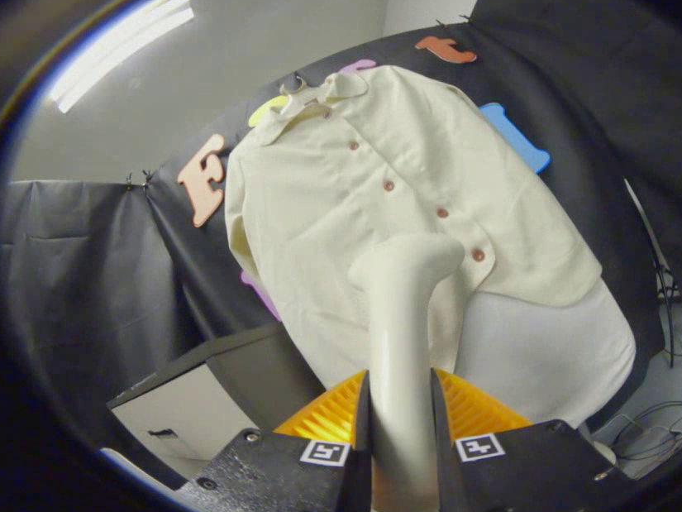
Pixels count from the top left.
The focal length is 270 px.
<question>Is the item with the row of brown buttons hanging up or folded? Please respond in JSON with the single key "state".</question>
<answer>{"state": "hanging up"}</answer>
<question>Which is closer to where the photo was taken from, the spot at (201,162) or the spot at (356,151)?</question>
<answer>spot at (356,151)</answer>
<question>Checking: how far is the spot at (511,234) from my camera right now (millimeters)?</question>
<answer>269</answer>
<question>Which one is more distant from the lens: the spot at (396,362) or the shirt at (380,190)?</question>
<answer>shirt at (380,190)</answer>
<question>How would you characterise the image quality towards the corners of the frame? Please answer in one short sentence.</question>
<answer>The corners are darkened and the view is distorted, as is typical of a wide-angle lens.</answer>
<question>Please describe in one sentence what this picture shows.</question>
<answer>A gripper with orange ribbed fingers holds a smooth, cream-coloured object in front of a cream buttoned garment, with dark sheeting and colourful letter-like shapes behind it.</answer>
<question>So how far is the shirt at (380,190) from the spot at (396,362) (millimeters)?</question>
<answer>272</answer>
